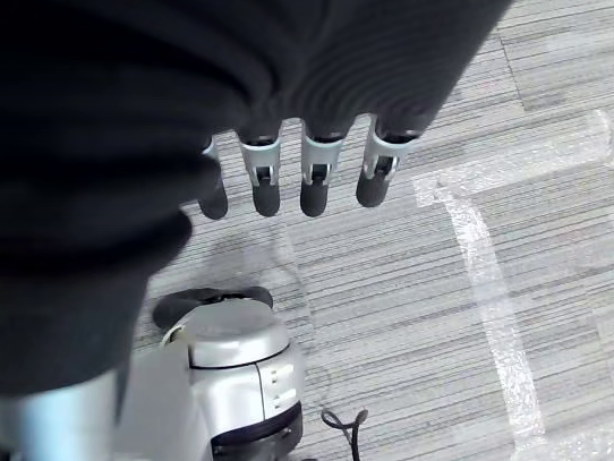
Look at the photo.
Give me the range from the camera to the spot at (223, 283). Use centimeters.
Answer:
Approximately 57.1 centimetres
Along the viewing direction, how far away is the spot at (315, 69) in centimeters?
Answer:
Approximately 7.2 centimetres
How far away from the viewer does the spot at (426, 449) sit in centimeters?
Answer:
Approximately 59.1 centimetres
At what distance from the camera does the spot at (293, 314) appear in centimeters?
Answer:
Approximately 58.1 centimetres
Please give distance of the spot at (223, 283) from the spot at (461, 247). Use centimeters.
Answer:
Approximately 40.0 centimetres
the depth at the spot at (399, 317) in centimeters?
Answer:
Approximately 60.4 centimetres
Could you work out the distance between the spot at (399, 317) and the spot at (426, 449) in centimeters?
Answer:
Approximately 20.9 centimetres
